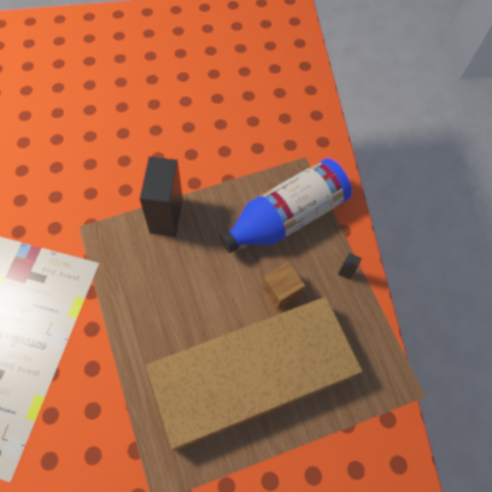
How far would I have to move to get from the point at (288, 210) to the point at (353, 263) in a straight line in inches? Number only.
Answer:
4.4
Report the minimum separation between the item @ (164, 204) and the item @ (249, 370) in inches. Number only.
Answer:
6.8
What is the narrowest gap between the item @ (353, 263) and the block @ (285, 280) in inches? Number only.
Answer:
2.4
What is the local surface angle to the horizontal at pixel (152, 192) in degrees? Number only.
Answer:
0
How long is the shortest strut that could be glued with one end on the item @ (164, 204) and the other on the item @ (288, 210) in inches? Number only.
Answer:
2.6
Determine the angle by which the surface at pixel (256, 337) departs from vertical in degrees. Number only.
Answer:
90
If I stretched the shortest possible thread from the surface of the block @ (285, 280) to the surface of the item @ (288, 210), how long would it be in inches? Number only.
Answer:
1.4
